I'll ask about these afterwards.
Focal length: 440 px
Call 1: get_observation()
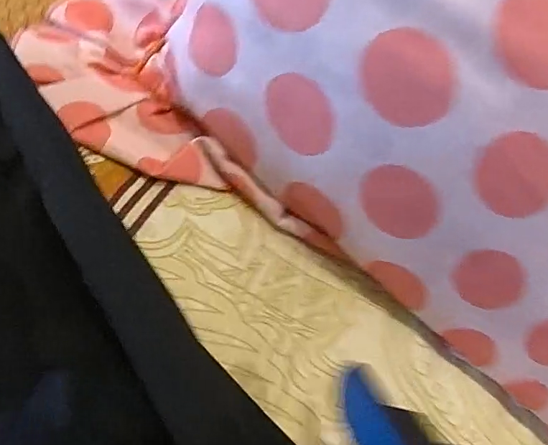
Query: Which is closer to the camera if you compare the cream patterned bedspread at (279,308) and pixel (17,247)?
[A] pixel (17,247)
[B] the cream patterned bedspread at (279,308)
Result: [A]
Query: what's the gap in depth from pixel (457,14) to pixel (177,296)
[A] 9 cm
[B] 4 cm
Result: [B]
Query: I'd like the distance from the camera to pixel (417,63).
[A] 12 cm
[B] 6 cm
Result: [A]
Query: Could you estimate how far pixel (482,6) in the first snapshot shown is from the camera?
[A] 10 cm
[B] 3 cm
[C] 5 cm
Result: [A]
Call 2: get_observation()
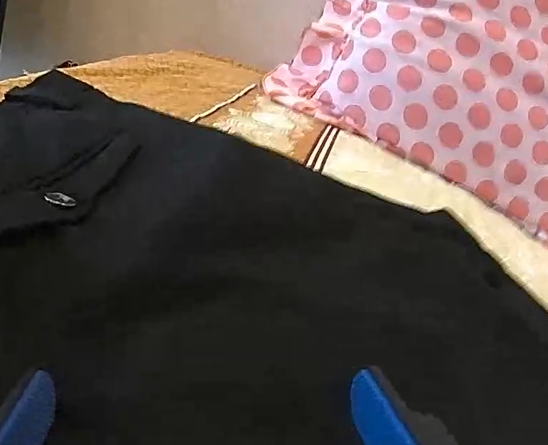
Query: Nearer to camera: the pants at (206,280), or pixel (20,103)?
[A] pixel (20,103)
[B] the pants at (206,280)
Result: [B]
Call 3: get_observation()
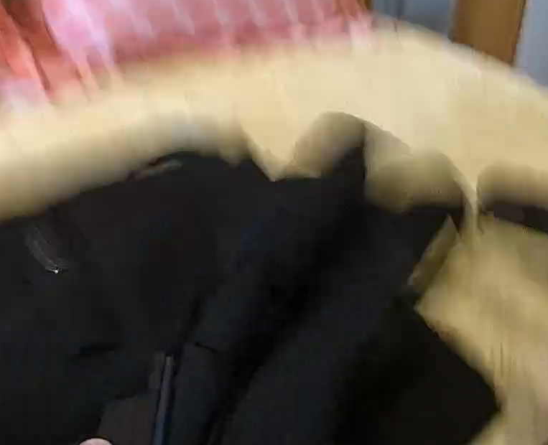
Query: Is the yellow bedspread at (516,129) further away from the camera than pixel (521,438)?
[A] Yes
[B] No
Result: [A]
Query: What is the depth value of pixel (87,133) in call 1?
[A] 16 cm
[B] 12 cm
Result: [A]
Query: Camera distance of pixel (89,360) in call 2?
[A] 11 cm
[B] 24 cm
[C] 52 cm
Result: [A]
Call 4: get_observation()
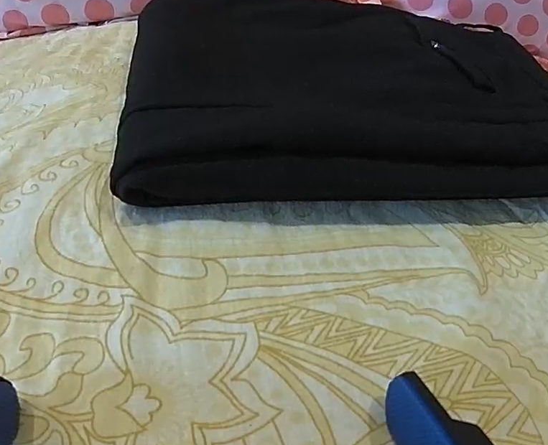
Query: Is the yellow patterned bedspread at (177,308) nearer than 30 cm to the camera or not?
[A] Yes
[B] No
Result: [A]
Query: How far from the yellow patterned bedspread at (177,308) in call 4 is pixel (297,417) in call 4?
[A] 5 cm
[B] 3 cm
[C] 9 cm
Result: [A]
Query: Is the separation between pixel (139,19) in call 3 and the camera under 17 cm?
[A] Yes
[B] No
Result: [B]
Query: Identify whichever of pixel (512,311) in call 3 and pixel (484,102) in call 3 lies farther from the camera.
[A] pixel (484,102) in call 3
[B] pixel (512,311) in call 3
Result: [A]
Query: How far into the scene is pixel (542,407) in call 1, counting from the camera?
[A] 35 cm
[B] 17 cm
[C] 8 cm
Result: [B]
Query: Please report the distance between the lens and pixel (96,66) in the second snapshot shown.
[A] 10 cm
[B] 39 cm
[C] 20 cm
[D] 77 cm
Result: [B]
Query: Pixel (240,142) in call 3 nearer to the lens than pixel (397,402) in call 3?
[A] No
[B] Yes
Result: [A]
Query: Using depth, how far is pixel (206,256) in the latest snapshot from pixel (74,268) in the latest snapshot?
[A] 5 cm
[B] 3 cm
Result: [A]
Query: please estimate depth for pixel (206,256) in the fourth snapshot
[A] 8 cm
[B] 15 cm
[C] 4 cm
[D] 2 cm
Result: [B]
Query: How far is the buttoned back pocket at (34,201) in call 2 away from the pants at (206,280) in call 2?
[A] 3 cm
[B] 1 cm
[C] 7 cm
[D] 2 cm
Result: [C]
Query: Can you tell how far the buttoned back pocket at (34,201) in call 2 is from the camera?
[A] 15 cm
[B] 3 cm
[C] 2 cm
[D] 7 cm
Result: [A]
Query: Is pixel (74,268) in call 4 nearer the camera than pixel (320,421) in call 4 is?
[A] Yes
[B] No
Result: [B]
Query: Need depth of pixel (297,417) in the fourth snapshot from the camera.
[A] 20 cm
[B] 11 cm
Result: [B]
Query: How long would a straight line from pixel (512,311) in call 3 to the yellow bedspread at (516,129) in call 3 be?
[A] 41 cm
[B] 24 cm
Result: [B]
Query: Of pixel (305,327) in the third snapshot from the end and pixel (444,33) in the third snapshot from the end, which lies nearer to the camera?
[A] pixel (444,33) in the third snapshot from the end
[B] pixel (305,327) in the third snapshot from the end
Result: [B]
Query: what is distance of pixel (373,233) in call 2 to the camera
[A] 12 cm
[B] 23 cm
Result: [B]
